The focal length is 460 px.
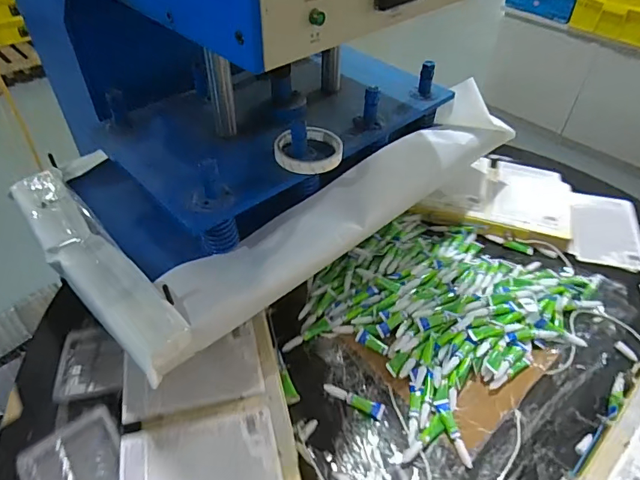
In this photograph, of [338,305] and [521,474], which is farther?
[338,305]

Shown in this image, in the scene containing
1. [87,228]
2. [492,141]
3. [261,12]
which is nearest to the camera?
[261,12]

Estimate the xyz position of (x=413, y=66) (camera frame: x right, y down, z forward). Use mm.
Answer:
(553, -1020, 2684)

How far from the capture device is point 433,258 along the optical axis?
30.03 inches

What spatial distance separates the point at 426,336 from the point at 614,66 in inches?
86.41

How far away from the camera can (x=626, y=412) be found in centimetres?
57.3

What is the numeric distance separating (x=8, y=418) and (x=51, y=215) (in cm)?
26.5

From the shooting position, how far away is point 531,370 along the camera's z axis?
2.099 feet

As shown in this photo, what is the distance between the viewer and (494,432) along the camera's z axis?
0.579m

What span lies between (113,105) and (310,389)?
470 mm

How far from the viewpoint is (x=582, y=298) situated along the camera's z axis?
0.728 meters

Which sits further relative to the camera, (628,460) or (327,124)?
(327,124)

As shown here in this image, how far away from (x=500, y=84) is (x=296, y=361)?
245.1 centimetres

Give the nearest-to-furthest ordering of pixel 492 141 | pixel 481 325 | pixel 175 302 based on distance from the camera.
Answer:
pixel 175 302 < pixel 481 325 < pixel 492 141

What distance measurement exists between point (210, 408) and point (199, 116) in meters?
0.403

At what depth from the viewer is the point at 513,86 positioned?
8.335 ft

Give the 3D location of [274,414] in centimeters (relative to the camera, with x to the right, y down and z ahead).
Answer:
(-5.6, 21.1, 55.2)

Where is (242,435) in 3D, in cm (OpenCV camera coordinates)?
(-9.0, 22.6, 52.8)

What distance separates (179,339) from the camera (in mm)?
491

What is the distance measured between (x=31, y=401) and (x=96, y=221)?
24.8cm

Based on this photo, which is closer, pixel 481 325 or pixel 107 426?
pixel 107 426

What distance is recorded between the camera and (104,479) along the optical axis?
519 mm

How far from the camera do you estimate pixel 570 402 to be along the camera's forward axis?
615mm
